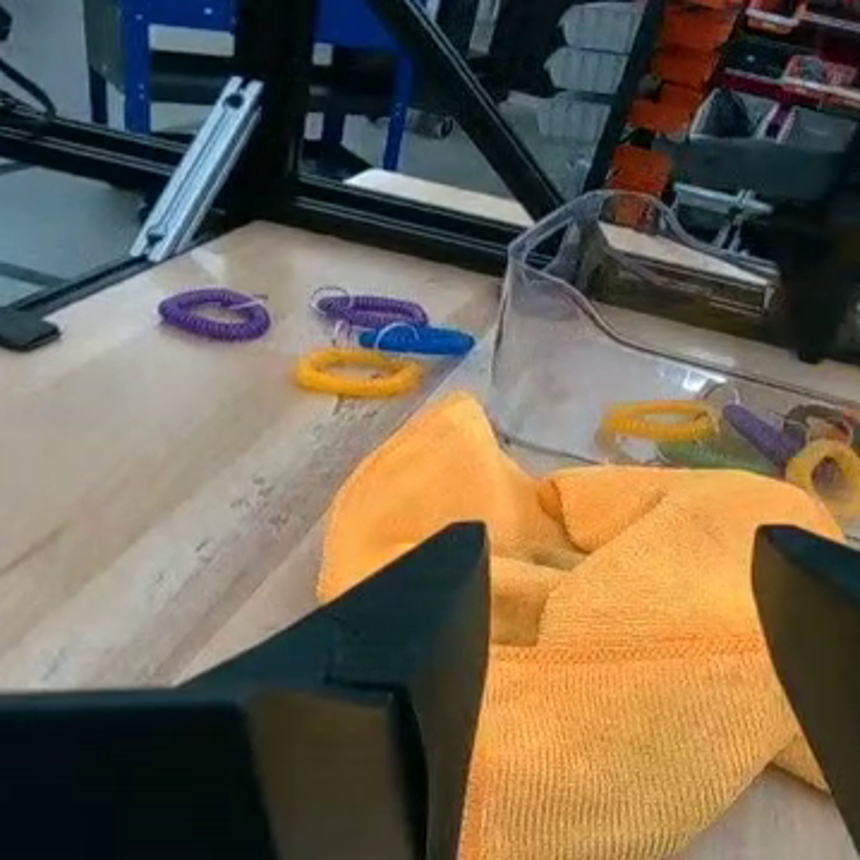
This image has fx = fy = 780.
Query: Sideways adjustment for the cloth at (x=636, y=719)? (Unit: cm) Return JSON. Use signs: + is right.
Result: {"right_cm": 2}
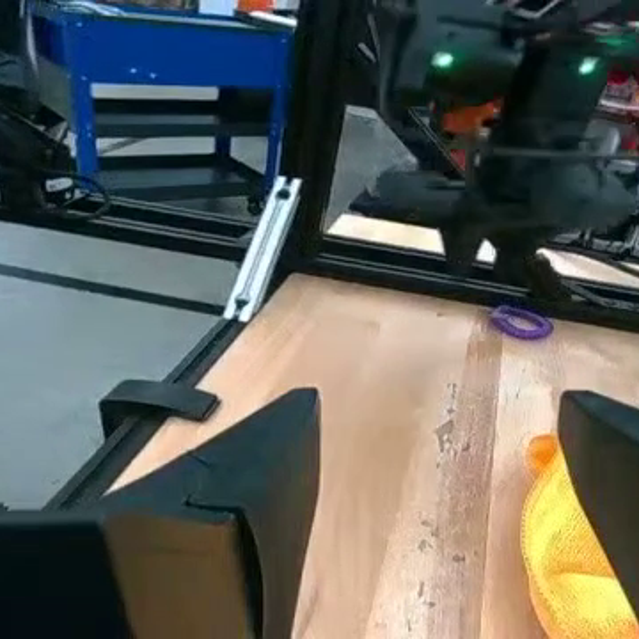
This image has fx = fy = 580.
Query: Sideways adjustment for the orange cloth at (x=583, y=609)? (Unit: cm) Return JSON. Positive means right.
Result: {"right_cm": 9}
